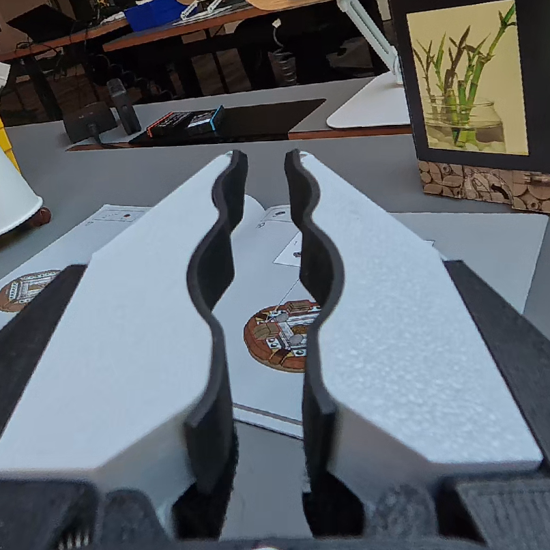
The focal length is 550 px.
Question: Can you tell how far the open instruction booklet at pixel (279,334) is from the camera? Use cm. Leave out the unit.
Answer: 29

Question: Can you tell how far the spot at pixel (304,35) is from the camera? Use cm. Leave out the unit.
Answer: 187

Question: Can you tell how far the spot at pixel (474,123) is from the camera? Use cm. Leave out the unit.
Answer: 31

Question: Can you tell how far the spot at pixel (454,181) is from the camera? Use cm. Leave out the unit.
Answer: 34

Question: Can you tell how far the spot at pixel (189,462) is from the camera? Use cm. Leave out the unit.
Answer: 8

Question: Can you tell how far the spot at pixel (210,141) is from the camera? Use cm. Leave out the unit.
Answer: 62

